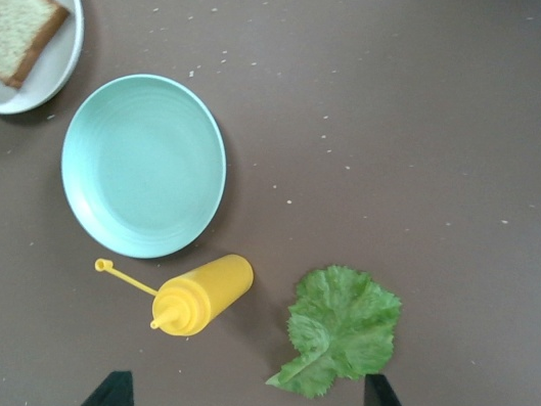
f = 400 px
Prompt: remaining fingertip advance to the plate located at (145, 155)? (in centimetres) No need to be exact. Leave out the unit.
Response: 30

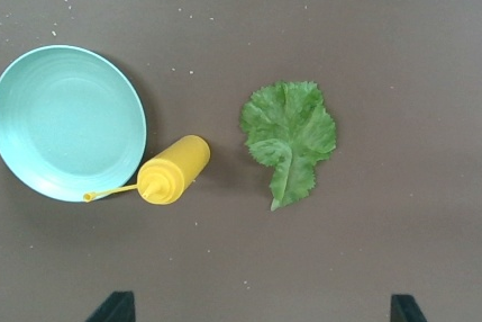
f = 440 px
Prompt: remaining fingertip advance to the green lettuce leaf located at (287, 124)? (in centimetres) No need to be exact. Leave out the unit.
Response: 39

